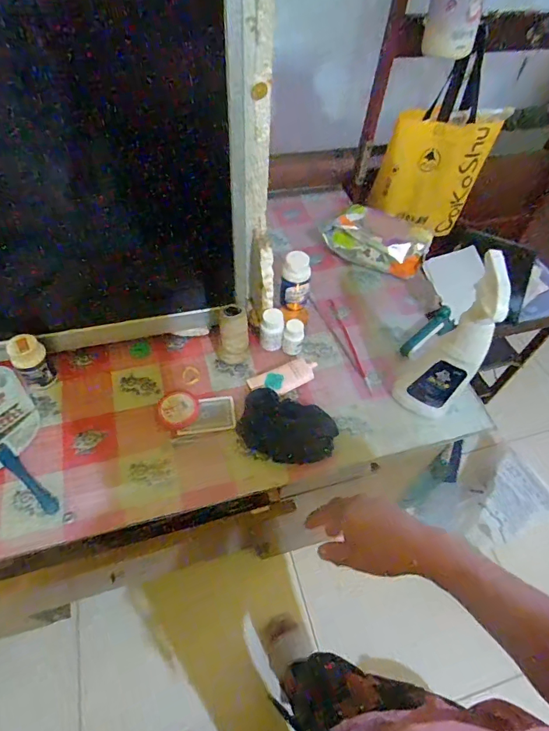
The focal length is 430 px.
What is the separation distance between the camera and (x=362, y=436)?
636 millimetres

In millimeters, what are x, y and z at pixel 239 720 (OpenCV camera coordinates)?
(-92, 927, 1117)

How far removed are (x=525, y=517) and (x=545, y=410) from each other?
625 mm

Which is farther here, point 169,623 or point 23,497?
point 169,623

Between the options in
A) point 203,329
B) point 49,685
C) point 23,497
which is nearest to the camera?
point 23,497

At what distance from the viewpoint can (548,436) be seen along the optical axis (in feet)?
6.01

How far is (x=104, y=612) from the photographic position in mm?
1202

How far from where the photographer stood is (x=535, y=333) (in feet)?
4.71

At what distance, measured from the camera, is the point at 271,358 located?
725 millimetres

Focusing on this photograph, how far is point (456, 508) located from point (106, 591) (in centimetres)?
107.8

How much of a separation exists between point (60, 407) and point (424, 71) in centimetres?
96.8

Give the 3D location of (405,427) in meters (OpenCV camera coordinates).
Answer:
(0.201, 0.095, 0.657)

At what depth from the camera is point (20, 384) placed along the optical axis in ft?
2.17

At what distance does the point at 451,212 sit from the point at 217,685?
139.6cm

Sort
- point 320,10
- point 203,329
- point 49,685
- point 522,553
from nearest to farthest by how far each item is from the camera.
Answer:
point 203,329 < point 320,10 < point 49,685 < point 522,553

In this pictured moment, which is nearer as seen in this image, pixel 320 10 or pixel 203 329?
pixel 203 329

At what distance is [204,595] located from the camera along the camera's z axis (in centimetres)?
125.0

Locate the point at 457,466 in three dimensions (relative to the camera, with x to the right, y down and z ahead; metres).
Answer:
(0.651, 0.360, 1.525)

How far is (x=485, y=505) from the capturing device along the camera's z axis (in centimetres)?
132.5

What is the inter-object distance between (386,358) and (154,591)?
100.2cm

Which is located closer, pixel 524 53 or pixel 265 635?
pixel 524 53

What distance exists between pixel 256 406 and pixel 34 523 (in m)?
0.33

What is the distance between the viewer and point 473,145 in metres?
0.98
